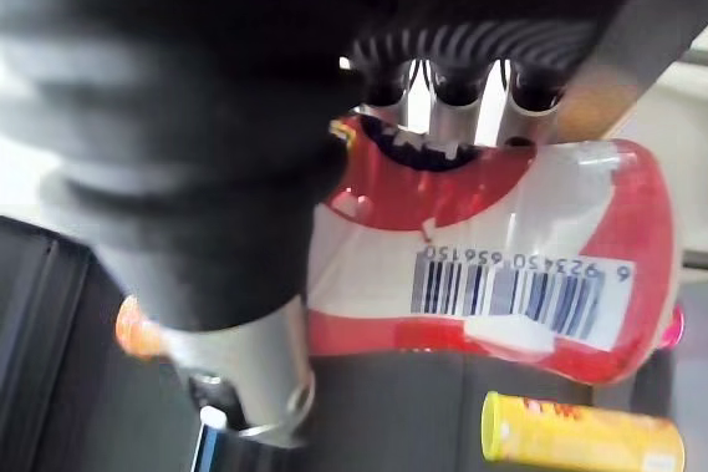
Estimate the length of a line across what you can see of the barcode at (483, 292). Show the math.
Physical size ≈ 4.4 cm
Edge pixels: (414, 284), (599, 306)
Apparent size = √((599 - 414)² + (306 - 284)²) = 186 px
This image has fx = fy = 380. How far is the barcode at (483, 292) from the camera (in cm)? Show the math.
Distance from the camera = focal length × physical size / apparent size = 380 × 4.4 / 186 = 9.0 cm
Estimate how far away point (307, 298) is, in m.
0.092
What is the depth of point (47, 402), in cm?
57.7
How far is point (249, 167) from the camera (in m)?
0.055
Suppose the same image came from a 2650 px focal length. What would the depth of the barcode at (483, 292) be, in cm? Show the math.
Distance from the camera = focal length × physical size / apparent size = 2650 × 4.4 / 186 = 62.7 cm
